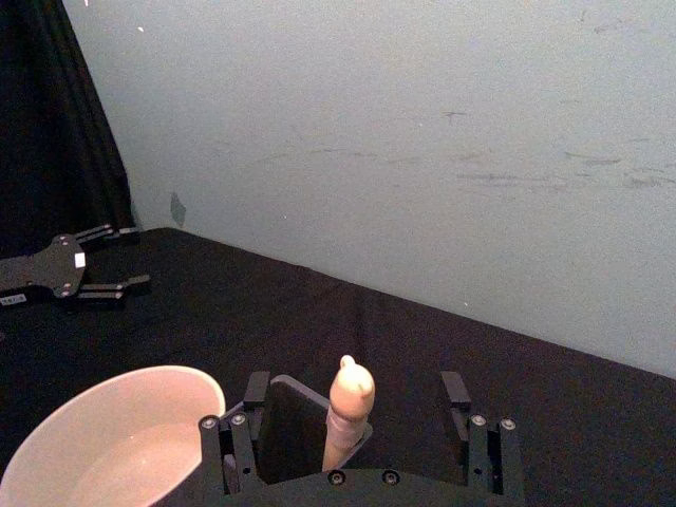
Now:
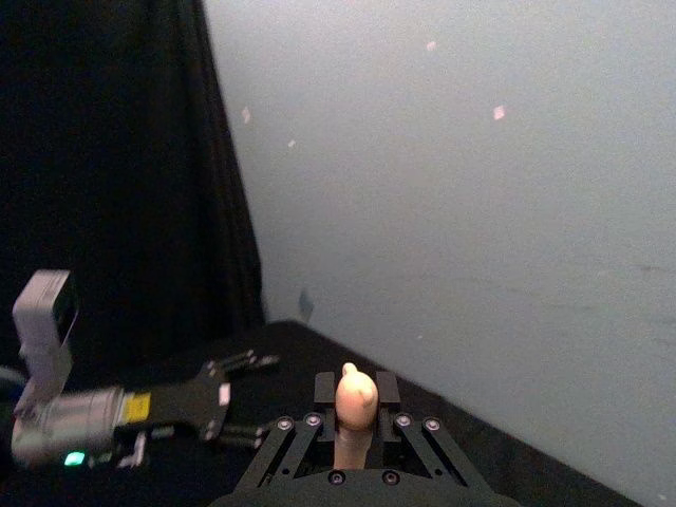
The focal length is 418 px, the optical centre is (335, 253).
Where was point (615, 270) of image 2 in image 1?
[426, 121]
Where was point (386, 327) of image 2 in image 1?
[253, 214]
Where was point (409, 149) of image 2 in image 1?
[255, 24]
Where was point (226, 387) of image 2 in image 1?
[81, 255]
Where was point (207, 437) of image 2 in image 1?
[63, 295]
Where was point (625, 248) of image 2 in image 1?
[432, 100]
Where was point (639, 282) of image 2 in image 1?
[442, 128]
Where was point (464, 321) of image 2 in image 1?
[318, 192]
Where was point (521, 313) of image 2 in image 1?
[361, 174]
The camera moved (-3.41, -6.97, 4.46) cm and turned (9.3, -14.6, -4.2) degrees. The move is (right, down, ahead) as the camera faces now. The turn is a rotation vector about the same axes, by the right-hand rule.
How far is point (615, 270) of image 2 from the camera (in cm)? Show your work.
In image 1: (426, 121)
Lens distortion: small
Without the rotation = (426, 121) rotated by (-9.3, 14.6, 4.2) degrees = (549, 195)
Parallax in y = 195 - 270 = -75 px
Pixels from centre = 195 - 253 = -58 px
Depth = (focal length × move down - pixels from centre × move ahead) / parallax = (418 × (-6.97) - (-58) × 4.46) / (-75) = (-2913.46 - (-258.68)) / (-75) = -2654.78 / (-75) = 35.4 cm
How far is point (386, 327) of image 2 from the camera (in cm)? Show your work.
In image 1: (253, 214)
Lens distortion: small
Without the rotation = (253, 214) rotated by (-9.3, 14.6, 4.2) degrees = (361, 280)
Parallax in y = 280 - 327 = -47 px
Pixels from centre = 280 - 253 = 27 px
Depth = (focal length × move down - pixels from centre × move ahead) / parallax = (418 × (-6.97) - 27 × 4.46) / (-47) = (-2913.46 - 120.42) / (-47) = -3033.88 / (-47) = 64.6 cm
